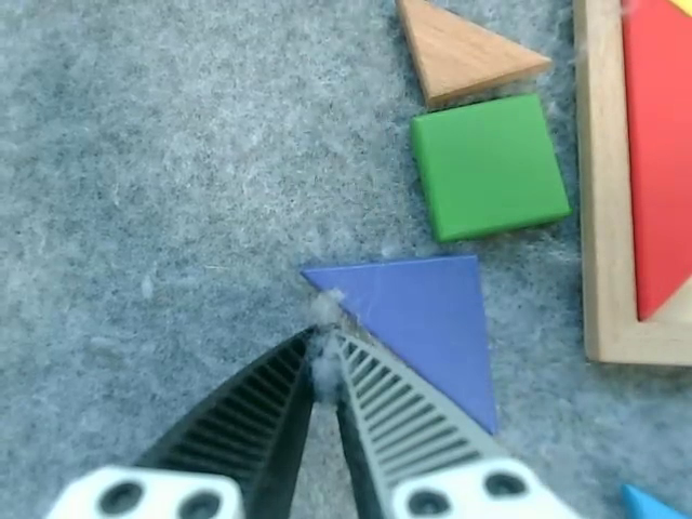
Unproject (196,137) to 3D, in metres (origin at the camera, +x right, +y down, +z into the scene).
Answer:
(-0.045, -0.037, 0.148)

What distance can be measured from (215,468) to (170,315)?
0.070m

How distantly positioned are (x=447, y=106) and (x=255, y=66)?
0.059m

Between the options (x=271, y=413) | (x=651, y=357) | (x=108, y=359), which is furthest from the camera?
(x=108, y=359)

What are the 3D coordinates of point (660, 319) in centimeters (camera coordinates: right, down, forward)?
(8.1, 1.6, 12.7)

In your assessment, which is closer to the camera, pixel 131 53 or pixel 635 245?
pixel 635 245

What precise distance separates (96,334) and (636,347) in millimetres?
146

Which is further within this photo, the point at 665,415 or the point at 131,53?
the point at 131,53

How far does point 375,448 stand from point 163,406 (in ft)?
0.261

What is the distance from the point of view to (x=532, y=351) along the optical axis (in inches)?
5.19

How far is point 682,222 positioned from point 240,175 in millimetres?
119

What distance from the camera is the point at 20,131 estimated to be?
0.506ft

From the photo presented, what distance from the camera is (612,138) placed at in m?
0.128

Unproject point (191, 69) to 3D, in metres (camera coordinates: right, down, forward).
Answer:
(-0.047, -0.058, 0.151)

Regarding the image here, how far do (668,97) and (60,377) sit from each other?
0.604ft

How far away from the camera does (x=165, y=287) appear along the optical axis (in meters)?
0.143

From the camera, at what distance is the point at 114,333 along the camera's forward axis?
143 mm

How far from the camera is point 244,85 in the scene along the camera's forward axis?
0.486 feet

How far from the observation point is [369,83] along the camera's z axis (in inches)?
5.70

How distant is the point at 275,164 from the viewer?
0.474ft

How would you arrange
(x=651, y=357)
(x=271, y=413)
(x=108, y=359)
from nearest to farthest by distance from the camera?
(x=271, y=413) < (x=651, y=357) < (x=108, y=359)

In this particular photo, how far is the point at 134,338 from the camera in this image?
0.467 ft

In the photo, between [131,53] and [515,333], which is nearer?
[515,333]
